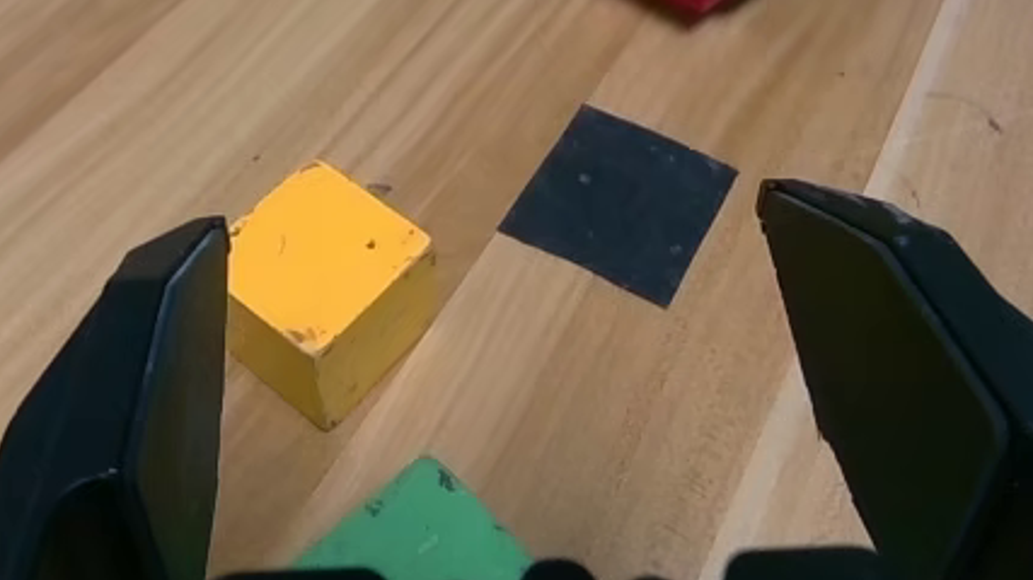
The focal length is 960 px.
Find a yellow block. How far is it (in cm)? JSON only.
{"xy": [335, 296], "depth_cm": 20.6}
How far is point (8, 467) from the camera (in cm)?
7.8
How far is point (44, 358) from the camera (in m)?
0.243
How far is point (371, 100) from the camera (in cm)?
29.4
